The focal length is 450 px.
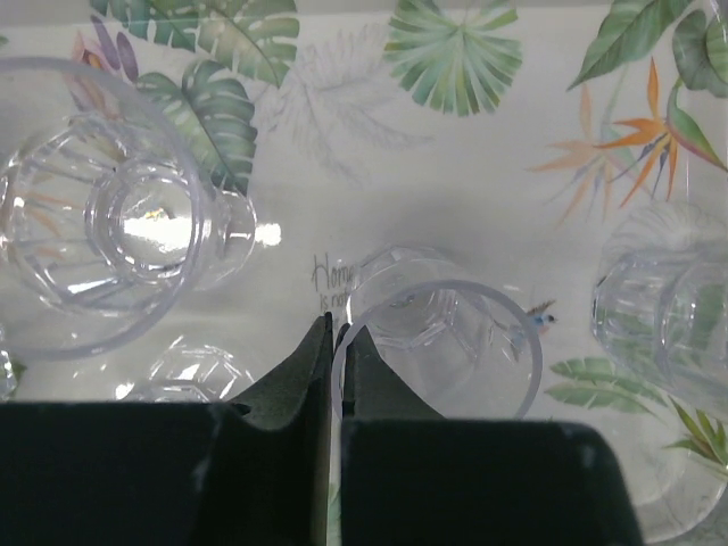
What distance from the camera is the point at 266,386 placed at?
0.089m

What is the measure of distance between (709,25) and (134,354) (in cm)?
34.0

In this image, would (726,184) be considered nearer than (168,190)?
No

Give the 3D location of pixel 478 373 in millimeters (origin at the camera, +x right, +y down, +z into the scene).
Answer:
(61, 52, 235)

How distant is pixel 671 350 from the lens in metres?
0.252

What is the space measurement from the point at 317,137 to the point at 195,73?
64 millimetres

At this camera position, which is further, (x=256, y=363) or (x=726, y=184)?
(x=726, y=184)

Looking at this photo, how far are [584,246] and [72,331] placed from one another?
0.264m

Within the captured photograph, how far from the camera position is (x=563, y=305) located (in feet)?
0.791

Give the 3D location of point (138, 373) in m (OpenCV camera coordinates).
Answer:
(-0.110, 0.048, 0.217)

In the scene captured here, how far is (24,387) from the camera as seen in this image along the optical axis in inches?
8.35

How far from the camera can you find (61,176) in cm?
20.5

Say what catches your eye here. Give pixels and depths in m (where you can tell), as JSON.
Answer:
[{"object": "tray", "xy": [478, 171], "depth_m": 0.228}, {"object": "glass", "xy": [455, 342]}]

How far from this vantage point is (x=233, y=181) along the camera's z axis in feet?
0.700

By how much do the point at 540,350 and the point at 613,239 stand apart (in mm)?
73

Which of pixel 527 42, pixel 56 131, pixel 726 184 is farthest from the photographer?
pixel 726 184

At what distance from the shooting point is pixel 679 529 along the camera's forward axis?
0.861 ft

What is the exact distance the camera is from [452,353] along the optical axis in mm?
232
